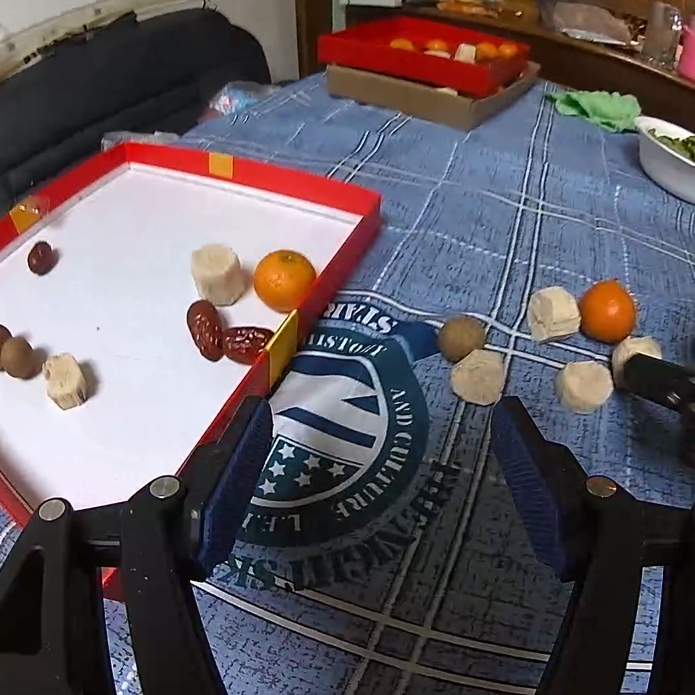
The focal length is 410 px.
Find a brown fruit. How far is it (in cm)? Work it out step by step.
Position in the image: (460, 339)
Edges: (438, 349), (483, 323)
Size in pixels = sqrt((483 - 438)^2 + (349 - 323)^2) = 52 px
True size: about 2.5 cm
Distance from the camera = focal length * true size / size in pixels = 410 * 2.5 / 52 = 19.7 cm
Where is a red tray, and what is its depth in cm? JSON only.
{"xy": [297, 187], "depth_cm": 28.2}
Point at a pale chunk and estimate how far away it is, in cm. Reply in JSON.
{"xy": [219, 274], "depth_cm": 19.7}
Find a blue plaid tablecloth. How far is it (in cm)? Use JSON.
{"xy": [538, 197], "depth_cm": 31.9}
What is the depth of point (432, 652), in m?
0.10
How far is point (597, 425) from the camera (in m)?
0.17
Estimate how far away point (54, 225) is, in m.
0.26
